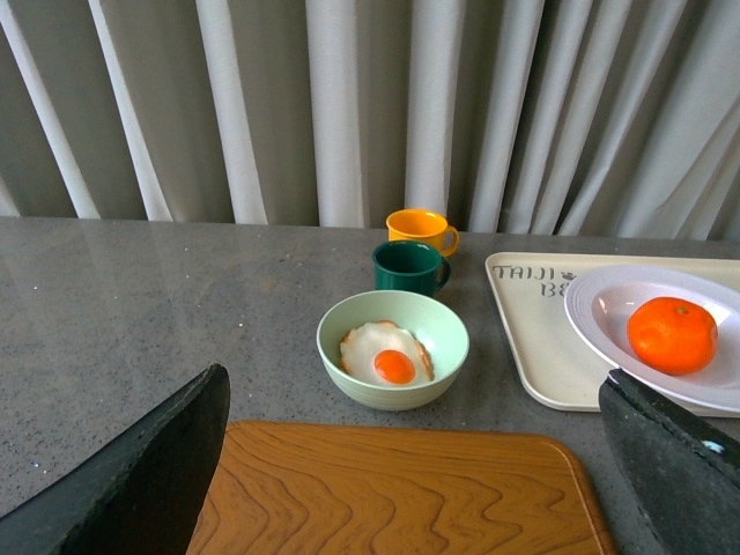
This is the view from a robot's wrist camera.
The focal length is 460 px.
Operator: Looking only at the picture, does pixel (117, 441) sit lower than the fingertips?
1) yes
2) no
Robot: 1) yes
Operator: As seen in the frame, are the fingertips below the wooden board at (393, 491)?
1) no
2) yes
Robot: 1) no
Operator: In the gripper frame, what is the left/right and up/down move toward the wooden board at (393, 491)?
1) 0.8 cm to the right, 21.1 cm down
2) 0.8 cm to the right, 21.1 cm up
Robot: 1) 0.8 cm to the right, 21.1 cm down
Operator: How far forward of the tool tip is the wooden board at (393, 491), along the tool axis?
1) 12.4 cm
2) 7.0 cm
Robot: 1) 12.4 cm
